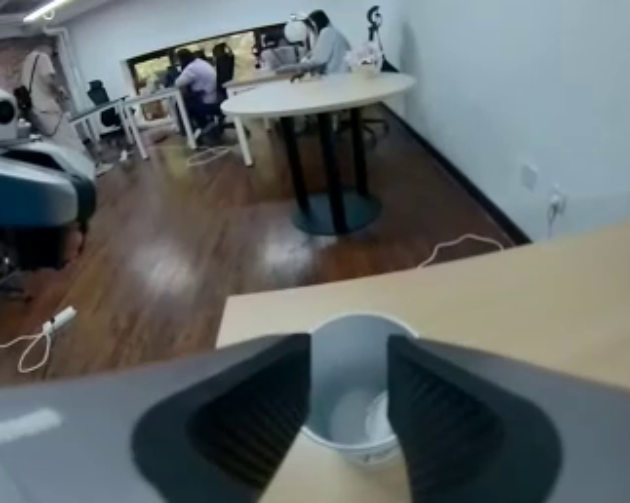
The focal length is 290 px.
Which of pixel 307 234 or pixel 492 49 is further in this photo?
pixel 307 234

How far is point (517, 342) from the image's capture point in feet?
0.691

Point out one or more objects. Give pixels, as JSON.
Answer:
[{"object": "round table", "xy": [313, 94]}, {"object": "cup", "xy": [354, 418]}]

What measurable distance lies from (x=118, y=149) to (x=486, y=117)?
5064mm

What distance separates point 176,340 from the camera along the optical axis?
51.54 inches

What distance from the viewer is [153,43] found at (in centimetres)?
407.8

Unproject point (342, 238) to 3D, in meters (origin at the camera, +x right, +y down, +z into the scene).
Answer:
(0.153, -0.070, 1.654)

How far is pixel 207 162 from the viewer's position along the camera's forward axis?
9.736 feet

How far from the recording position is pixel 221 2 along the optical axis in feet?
12.065

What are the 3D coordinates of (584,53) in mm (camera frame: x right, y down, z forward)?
(857, -602, 571)

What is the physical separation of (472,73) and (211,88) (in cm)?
291.5

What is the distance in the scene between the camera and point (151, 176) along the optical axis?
2954 millimetres

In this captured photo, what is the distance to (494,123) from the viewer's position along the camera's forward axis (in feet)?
4.028

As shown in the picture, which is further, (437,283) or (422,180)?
(422,180)

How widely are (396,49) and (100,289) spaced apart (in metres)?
3.117

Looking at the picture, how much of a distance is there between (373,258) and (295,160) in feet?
2.559

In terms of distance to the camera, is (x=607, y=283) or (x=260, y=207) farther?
(x=260, y=207)

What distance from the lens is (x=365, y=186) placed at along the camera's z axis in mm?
1888
